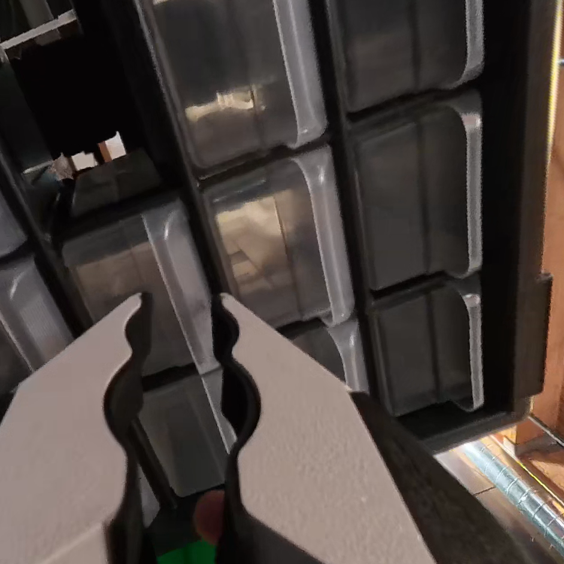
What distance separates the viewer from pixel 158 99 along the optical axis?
13.0 centimetres

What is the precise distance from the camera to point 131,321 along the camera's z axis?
0.112m

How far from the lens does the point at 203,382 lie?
0.163m

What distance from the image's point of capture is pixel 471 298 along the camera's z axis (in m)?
0.184

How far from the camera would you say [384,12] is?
5.65 inches

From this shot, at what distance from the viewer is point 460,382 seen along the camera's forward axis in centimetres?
20.2

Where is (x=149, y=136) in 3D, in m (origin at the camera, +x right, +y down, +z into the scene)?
(-0.040, -0.041, 0.140)

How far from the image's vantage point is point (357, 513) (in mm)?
71

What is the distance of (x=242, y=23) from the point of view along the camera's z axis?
131 millimetres

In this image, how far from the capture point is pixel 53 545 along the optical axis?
5.7 cm
